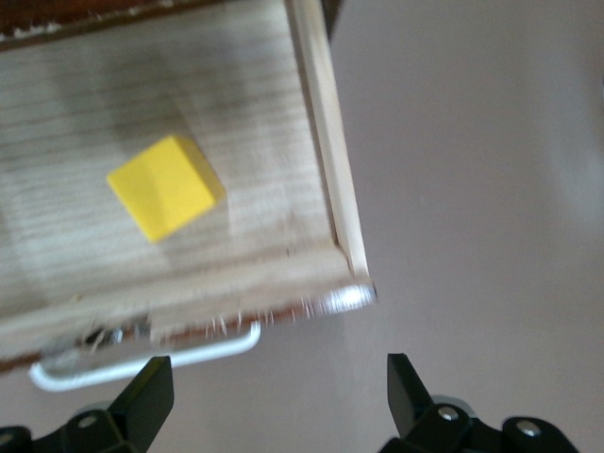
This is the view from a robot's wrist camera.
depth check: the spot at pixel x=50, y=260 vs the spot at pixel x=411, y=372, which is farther The spot at pixel x=50, y=260.
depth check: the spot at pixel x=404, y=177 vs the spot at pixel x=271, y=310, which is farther The spot at pixel x=404, y=177.
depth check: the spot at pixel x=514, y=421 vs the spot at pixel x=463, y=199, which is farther The spot at pixel x=463, y=199.
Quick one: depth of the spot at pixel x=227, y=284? Roughly 26.1 centimeters.
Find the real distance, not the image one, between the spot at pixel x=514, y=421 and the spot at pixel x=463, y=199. Roughly 33.1 centimeters.
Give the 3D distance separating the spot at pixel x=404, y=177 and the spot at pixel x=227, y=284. Roughly 22.7 centimeters.
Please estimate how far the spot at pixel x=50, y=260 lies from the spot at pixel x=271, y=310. Roughly 18.2 centimeters.
